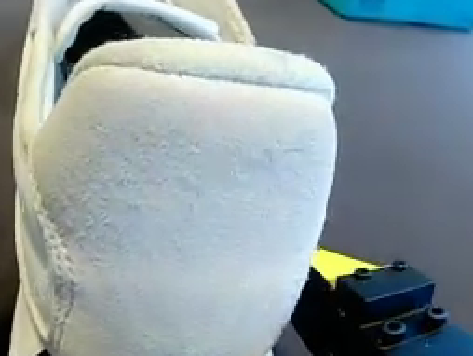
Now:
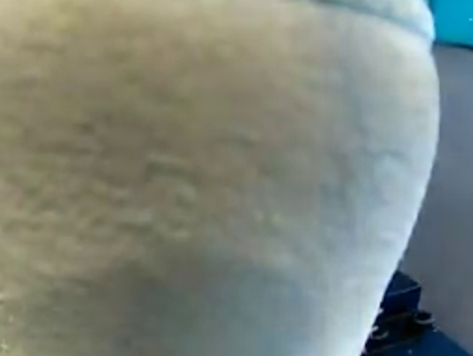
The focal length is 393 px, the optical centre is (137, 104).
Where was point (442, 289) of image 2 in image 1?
[411, 222]
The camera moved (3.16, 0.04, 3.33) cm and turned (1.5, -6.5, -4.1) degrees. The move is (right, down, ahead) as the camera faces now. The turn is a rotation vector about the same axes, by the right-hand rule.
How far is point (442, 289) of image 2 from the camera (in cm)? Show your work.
In image 1: (411, 222)
Lens distortion: too large to triangulate
Depth ≈ 11.7 cm
